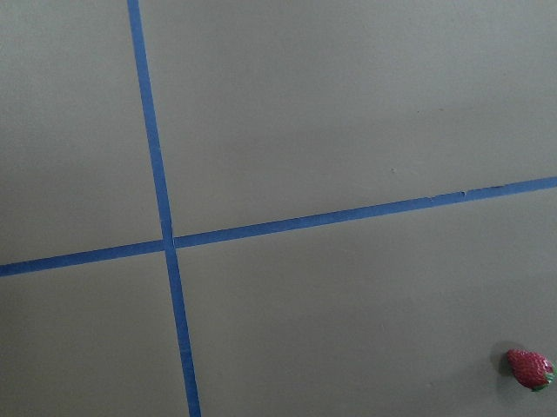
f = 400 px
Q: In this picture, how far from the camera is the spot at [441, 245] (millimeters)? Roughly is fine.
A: 363 millimeters
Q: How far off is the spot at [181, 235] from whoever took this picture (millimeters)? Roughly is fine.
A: 356 millimeters
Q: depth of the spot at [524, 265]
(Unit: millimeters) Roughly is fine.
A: 365 millimeters
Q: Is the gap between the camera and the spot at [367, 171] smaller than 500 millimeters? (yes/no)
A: Yes
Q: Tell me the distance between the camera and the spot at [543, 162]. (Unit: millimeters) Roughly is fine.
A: 369 millimeters
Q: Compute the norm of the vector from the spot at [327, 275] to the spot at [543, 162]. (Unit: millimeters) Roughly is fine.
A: 223 millimeters
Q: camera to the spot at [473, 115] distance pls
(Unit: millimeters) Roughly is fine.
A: 369 millimeters
